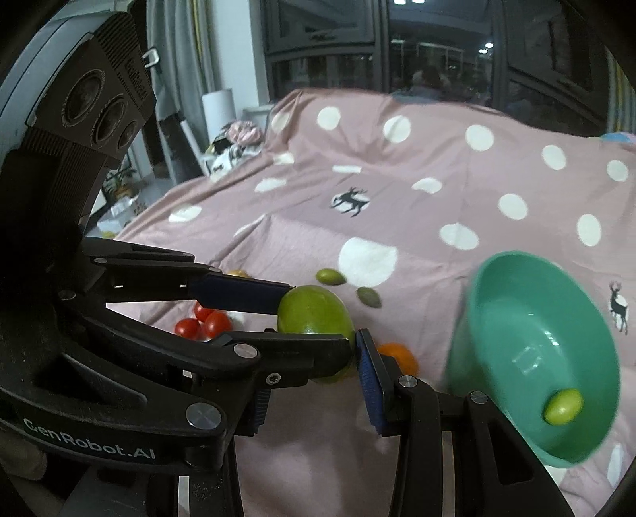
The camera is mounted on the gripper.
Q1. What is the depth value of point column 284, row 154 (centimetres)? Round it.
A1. 63 cm

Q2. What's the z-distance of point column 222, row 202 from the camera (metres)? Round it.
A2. 0.46 m

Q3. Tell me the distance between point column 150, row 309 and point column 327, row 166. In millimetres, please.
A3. 509 mm

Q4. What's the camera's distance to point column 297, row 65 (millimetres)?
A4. 1013 mm

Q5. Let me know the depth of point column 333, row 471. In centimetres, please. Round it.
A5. 13 cm

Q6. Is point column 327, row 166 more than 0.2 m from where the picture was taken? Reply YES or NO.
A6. YES

